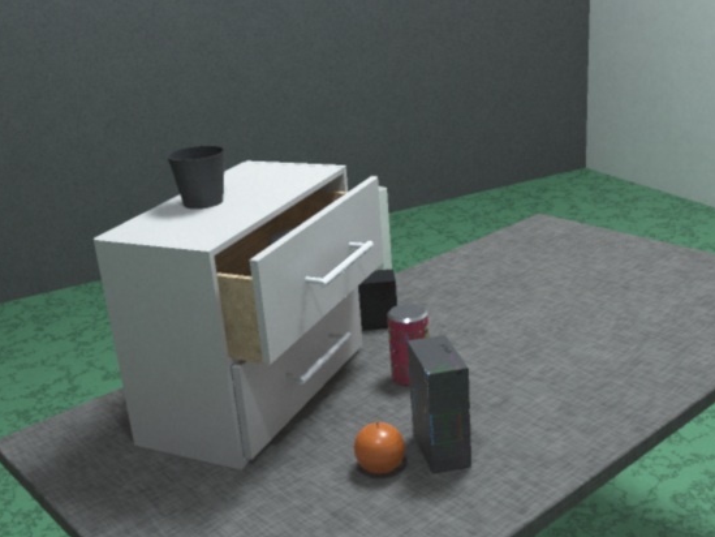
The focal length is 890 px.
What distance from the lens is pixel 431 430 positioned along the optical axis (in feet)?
3.961

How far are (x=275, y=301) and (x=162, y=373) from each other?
0.714 ft

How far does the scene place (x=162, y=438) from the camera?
1324 mm

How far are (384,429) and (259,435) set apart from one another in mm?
193

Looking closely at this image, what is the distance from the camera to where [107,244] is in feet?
4.015

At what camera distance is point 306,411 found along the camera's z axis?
55.72 inches

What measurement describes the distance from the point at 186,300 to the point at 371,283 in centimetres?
51.1

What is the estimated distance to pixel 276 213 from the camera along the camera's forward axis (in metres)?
1.300

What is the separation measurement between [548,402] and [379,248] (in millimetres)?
370

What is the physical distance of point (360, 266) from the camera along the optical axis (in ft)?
4.685

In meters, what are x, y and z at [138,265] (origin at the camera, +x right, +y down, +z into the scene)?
(-0.301, -0.004, 1.213)

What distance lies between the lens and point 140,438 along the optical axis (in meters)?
1.346

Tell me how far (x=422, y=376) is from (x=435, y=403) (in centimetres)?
4.1

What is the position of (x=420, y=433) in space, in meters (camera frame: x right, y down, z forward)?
(0.090, 0.237, 1.276)

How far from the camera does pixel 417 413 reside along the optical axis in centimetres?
127.4

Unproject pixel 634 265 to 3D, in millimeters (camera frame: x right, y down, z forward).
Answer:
(577, -6, 1871)

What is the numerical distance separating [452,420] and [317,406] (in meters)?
0.294

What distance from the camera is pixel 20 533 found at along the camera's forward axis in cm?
232.3
